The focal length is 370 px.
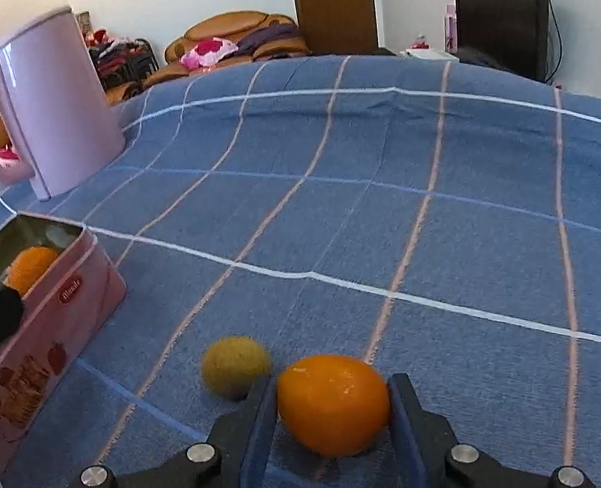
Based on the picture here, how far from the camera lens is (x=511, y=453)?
0.10m

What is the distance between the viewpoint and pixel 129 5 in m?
3.14

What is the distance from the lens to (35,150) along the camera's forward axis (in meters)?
0.33

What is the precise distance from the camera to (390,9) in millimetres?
3166

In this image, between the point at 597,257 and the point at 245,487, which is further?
the point at 597,257

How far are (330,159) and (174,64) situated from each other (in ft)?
11.71

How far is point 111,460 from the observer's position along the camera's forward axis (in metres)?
0.12

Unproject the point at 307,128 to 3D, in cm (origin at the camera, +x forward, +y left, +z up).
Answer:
(28.7, -0.5, 9.4)

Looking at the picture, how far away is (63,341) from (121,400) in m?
0.05

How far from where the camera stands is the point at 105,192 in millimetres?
319

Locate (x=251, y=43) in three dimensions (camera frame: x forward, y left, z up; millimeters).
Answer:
(2979, 477, 1856)

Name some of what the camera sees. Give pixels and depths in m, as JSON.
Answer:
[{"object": "loose orange", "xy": [334, 403], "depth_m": 0.098}, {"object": "small brownish-green fruit", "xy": [234, 366], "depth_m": 0.129}]

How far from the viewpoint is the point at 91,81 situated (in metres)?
0.35

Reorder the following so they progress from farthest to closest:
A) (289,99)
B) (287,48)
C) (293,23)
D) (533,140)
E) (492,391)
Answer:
(293,23)
(287,48)
(289,99)
(533,140)
(492,391)

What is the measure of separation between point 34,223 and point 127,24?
4340mm

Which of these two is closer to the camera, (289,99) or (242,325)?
(242,325)

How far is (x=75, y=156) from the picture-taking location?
356 mm

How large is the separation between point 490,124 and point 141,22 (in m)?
4.39
